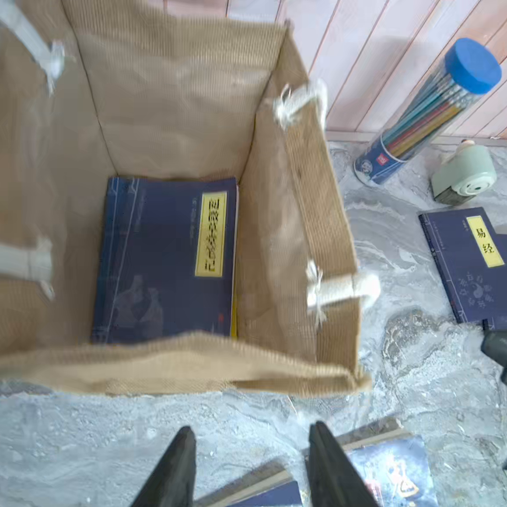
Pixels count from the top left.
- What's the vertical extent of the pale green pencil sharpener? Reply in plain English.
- I'd say 0.088 m.
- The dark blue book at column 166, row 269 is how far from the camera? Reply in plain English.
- 0.326 m from the camera.
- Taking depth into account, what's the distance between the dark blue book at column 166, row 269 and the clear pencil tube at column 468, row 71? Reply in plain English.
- Roughly 0.395 m.
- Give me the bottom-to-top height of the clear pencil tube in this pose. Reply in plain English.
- I'd say 0.205 m.
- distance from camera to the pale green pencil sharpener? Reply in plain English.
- Roughly 0.476 m from the viewpoint.
